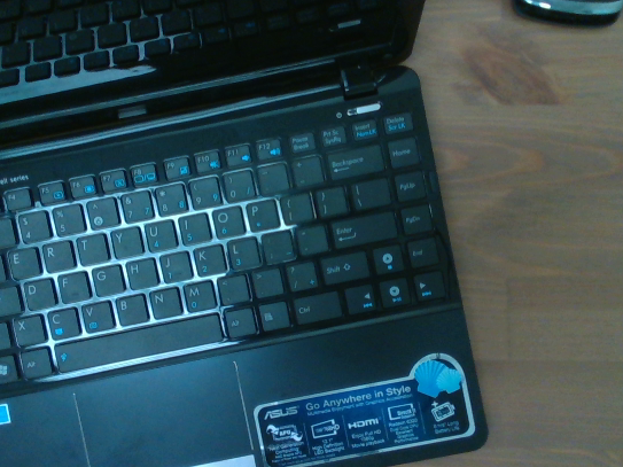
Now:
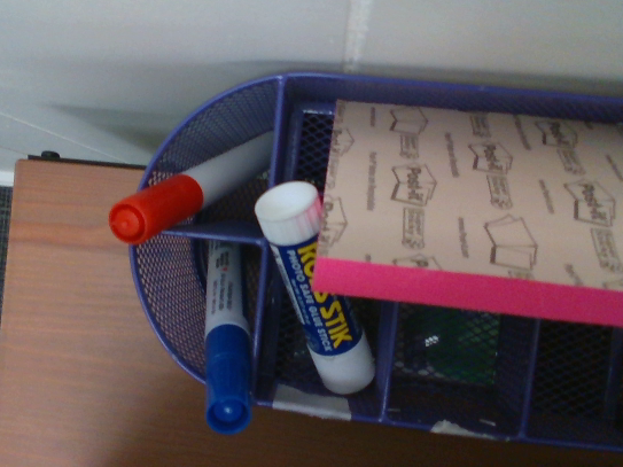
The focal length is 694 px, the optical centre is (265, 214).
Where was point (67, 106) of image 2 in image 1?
out of view
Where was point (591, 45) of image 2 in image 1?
out of view
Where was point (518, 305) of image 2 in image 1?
out of view
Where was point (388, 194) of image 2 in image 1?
out of view
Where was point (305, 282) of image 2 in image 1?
out of view
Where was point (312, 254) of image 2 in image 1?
out of view
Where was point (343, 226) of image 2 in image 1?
out of view
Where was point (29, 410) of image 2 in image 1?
out of view
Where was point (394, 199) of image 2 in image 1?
out of view
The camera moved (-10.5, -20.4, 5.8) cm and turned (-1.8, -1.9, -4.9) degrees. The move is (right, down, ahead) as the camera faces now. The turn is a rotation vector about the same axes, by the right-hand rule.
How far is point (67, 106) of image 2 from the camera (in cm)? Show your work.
In image 1: out of view, so can't triangulate
Depth by eye: about 32.8 cm
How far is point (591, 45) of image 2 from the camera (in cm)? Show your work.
In image 1: out of view, so can't triangulate
Depth by eye: about 16.7 cm
